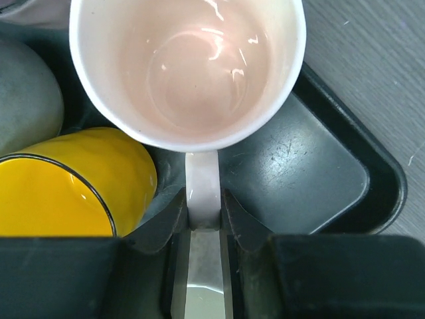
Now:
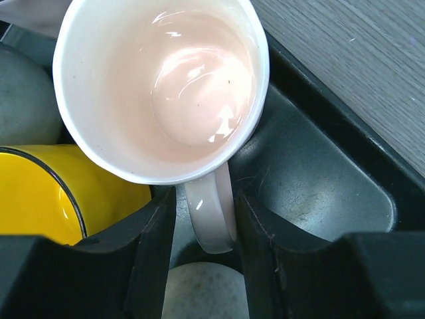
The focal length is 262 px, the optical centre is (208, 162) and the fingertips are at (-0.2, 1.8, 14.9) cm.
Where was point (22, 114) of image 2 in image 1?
[30, 110]
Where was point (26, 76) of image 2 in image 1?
[27, 70]
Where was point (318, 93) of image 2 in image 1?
[310, 83]
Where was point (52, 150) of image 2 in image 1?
[55, 145]
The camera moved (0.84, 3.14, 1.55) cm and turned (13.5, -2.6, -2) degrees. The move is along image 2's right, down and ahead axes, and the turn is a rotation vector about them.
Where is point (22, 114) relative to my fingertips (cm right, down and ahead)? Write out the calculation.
Same point in image 1: (30, 110)
Lens distortion: small
Corrected for the turn = (30, 110) rotated by (-13.5, 2.6, 2) degrees = (51, 167)
Parallax in y = 167 - 114 = 53 px
Pixels from centre = 167 - 162 = 5 px
Depth = (focal length · move down - pixels from centre · move ahead) / parallax = (262 · 3.14 - 5 · 1.55) / 53 = (822.68 - 7.75) / 53 = 814.93 / 53 = 15.4 cm
Right of the camera ≈ -11.1 cm
Down from the camera ≈ -2.9 cm
Offset = (right, down, depth) - fingertips = (-11.1, -2.9, 15.4) - (-0.2, 1.8, 14.9) = (-10.9, -4.7, 0.5) cm
Would the fingertips close on that exact spot? no
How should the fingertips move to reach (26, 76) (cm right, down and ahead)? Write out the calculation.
Same point in image 1: (27, 70)
Lens distortion: small
Corrected for the turn = (27, 70) rotated by (-13.5, 2.6, 2) degrees = (55, 131)
Parallax in y = 131 - 76 = 55 px
Pixels from centre = 131 - 162 = -31 px
Depth = (focal length · move down - pixels from centre · move ahead) / parallax = (262 · 3.14 - (-31) · 1.55) / 55 = (822.68 - (-48.05)) / 55 = 870.73 / 55 = 15.8 cm
Right of the camera = (x - centre x) · depth / focal length = (26 - 208) · 15.8 / 262 = -11.0 cm
Down from the camera = (y - centre y) · depth / focal length = (76 - 162) · 15.8 / 262 = -5.2 cm
Offset = (right, down, depth) - fingertips = (-11.0, -5.2, 15.8) - (-0.2, 1.8, 14.9) = (-10.8, -7.0, 0.9) cm
Would the fingertips close on that exact spot? no
